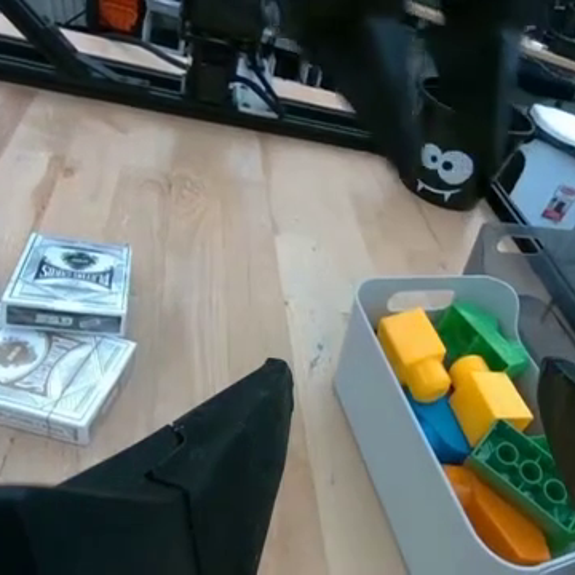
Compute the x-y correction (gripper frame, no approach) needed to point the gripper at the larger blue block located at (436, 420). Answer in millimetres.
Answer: Right 36 millimetres, down 138 millimetres.
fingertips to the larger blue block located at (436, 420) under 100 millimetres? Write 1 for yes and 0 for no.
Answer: 0
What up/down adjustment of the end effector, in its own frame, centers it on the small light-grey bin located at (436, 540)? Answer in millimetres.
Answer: Down 149 millimetres.
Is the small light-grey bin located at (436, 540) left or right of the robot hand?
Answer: Right.
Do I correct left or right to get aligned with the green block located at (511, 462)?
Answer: Right.
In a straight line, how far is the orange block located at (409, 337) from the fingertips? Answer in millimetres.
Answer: 231 millimetres.
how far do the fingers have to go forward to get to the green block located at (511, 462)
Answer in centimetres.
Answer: 15.1 centimetres.
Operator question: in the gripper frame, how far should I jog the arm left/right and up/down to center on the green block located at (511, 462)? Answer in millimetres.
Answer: Right 76 millimetres, down 144 millimetres.
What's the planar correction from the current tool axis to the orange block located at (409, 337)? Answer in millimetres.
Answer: Right 19 millimetres, down 92 millimetres.
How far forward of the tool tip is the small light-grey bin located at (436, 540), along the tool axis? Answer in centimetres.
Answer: 9.9 centimetres.
